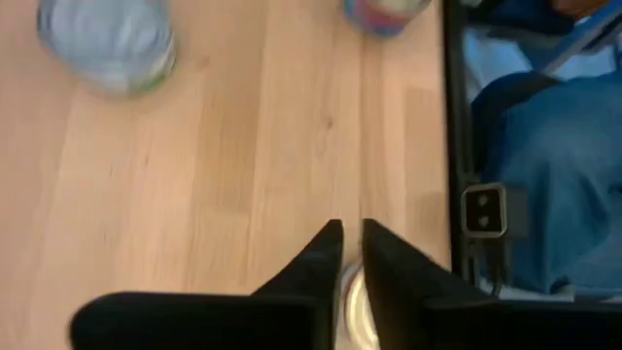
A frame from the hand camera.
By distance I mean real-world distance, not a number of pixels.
* **distance from the spot at (328, 177) to the spot at (249, 105):** 3.5 in
* **the spot at (249, 105) distance to camera:** 10.3 in
* **greater camera distance (the spot at (36, 219), the spot at (242, 66)):** the spot at (242, 66)
